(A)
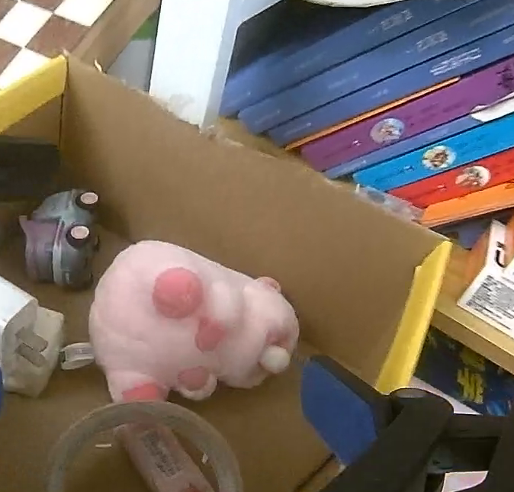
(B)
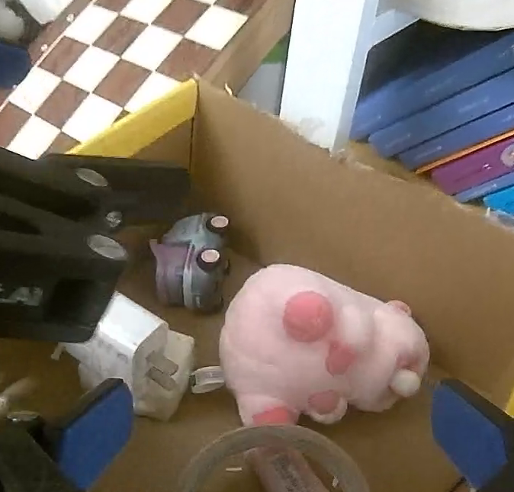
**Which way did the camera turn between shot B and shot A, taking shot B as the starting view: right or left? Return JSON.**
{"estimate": "right"}

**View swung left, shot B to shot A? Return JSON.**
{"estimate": "no"}

